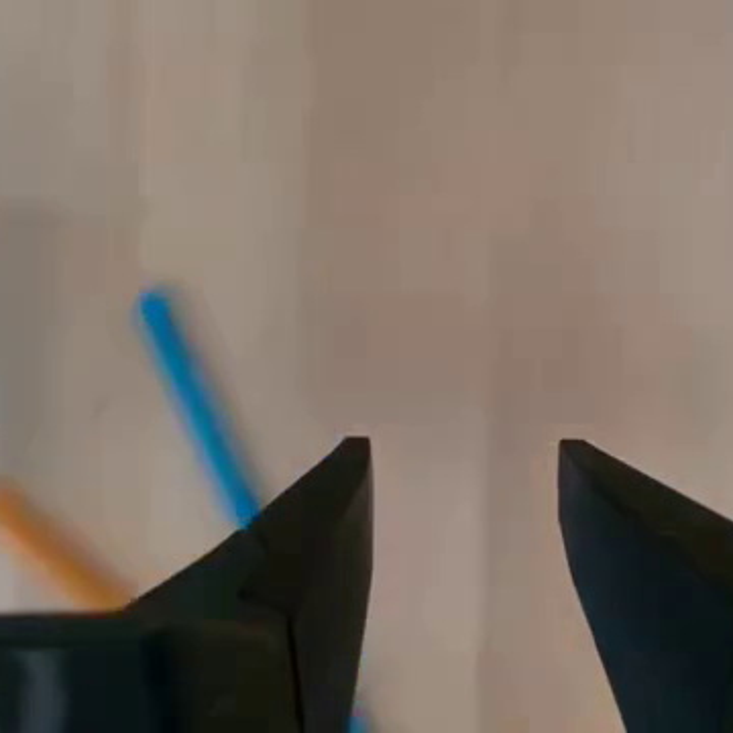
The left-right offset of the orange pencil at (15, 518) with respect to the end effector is thirteen centimetres to the left.
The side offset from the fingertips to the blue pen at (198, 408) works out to seven centimetres to the left.
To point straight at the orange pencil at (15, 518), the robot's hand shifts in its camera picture down.
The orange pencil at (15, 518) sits twenty centimetres from the camera.
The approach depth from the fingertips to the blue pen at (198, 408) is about eight centimetres.
